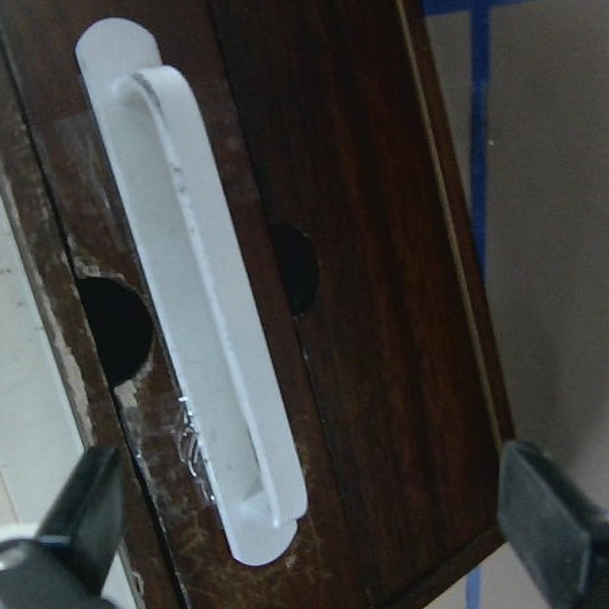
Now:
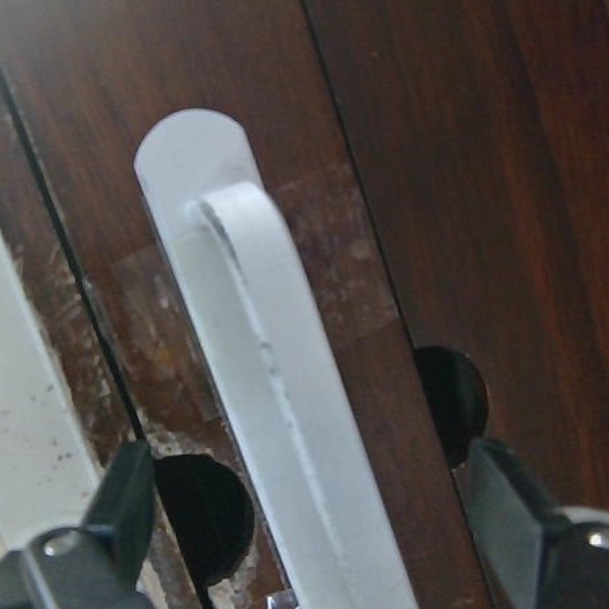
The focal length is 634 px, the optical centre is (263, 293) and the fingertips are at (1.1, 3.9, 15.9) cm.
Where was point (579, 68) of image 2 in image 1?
[380, 47]
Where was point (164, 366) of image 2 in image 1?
[90, 204]
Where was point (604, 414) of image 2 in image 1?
[395, 291]
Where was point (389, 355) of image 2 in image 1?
[252, 225]
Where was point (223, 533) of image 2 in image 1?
[128, 342]
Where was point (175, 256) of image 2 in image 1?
[103, 121]
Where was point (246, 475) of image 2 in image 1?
[149, 297]
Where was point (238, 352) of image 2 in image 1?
[148, 199]
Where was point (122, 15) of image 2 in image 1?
out of view
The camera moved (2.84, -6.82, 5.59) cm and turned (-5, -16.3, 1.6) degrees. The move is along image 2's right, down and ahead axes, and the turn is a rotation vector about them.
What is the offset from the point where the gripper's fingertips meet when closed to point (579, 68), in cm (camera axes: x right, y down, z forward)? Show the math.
In image 1: (380, 47)
Lens distortion: small
With the camera's turn undone = (380, 47) rotated by (5, 16.3, -1.6) degrees = (583, -55)
Parallax in y = -55 − 68 = -123 px
Pixels from centre = -55 − 293 = -348 px
Depth = (focal length × move down − pixels from centre × move ahead) ÷ parallax = (634 × (-6.82) − (-348) × 5.59) ÷ (-123) = (-4323.88 − (-1945.32)) ÷ (-123) = -2378.56 ÷ (-123) = 19.3 cm
Right of the camera = (x − centre x) × depth ÷ focal length = (579 − 263) × 19.3 ÷ 634 = 9.6 cm
Down from the camera = (y − centre y) × depth ÷ focal length = (68 − 293) × 19.3 ÷ 634 = -6.8 cm
Offset = (right, down, depth) − fingertips = (9.6, -6.8, 19.3) − (1.1, 3.9, 15.9) = (8.5, -10.7, 3.4) cm
Is that point where the fingertips would close? no
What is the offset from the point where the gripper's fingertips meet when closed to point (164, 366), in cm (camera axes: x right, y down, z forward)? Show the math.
In image 1: (90, 204)
Lens distortion: small
With the camera's turn undone = (90, 204) rotated by (5, 16.3, -1.6) degrees = (270, 153)
Parallax in y = 153 − 366 = -213 px
Pixels from centre = 153 − 293 = -140 px
Depth = (focal length × move down − pixels from centre × move ahead) ÷ parallax = (634 × (-6.82) − (-140) × 5.59) ÷ (-213) = (-4323.88 − (-782.6)) ÷ (-213) = -3541.28 ÷ (-213) = 16.6 cm
Right of the camera = (x − centre x) × depth ÷ focal length = (164 − 263) × 16.6 ÷ 634 = -2.6 cm
Down from the camera = (y − centre y) × depth ÷ focal length = (366 − 293) × 16.6 ÷ 634 = 1.9 cm
Offset = (right, down, depth) − fingertips = (-2.6, 1.9, 16.6) − (1.1, 3.9, 15.9) = (-3.7, -2.0, 0.7) cm
Is that point where the fingertips would close? no
